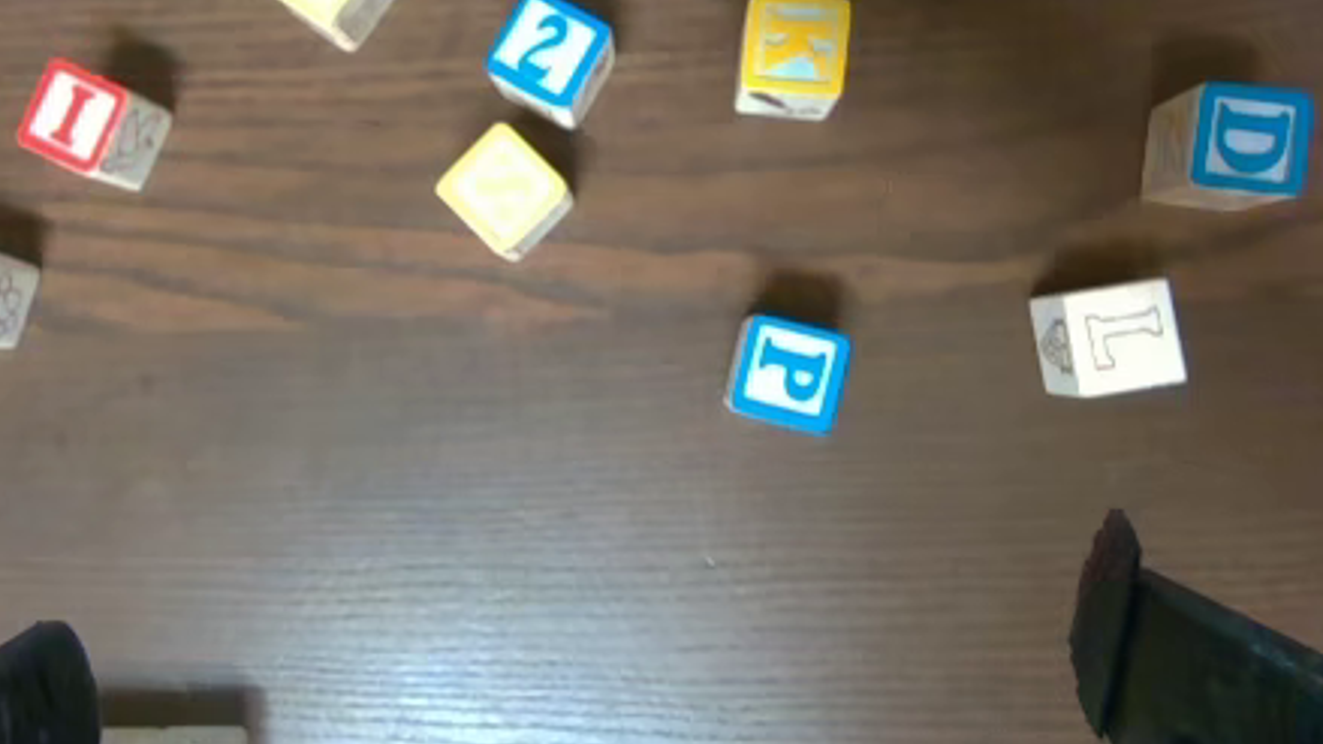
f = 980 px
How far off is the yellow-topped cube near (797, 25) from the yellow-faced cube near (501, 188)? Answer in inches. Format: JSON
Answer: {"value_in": 4.0}
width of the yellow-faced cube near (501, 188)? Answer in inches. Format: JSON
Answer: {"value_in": 1.3}
